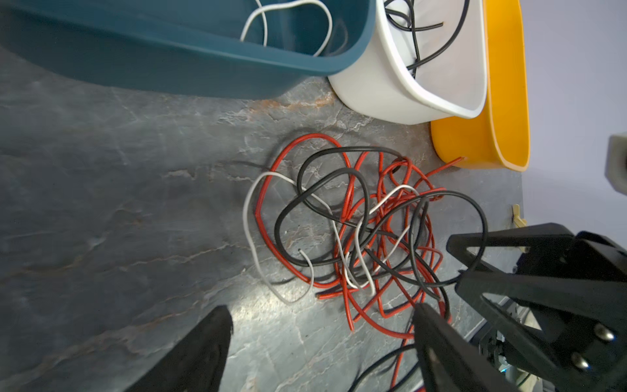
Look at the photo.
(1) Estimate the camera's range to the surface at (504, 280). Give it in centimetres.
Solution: 13.3 centimetres.
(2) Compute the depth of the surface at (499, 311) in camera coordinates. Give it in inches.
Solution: 5.4 inches.
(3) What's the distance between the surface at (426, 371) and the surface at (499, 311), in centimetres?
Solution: 9.2 centimetres.
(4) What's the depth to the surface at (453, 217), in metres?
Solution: 0.301 metres.
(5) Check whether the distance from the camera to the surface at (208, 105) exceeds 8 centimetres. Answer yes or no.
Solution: Yes.
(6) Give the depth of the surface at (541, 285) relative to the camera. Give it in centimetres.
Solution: 12.3 centimetres.
